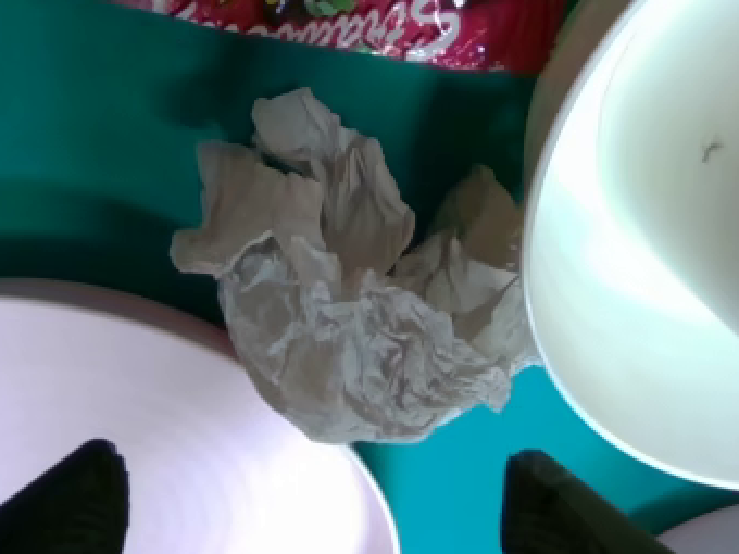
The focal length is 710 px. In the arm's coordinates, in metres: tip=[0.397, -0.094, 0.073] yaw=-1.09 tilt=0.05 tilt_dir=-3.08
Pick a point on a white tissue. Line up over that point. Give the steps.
White tissue: at (381, 333)
Spot straight below the gripper: (317, 320)
Offset right in the image ≈ 0.011 m
Offset up in the image ≈ -0.002 m
Image right, in the arm's axes = (cos(yaw), sin(yaw)) = (cos(-1.09), sin(-1.09)) = (0.462, -0.887)
Image up, in the arm's axes = (-sin(yaw), cos(yaw)) = (0.887, 0.462)
Move = offset right * image right + offset up * image up = 0.011 * (0.462, -0.887) + (-0.002) * (0.887, 0.462) = (0.003, -0.011) m
Goal = tip + move = (0.397, -0.094) + (0.003, -0.011) = (0.400, -0.105) m
Length of the move = sqrt(0.003^2 + (-0.011)^2) = 0.011 m
Lined up before moving (within 0.02 m)? 0.011 < 0.02, so yes
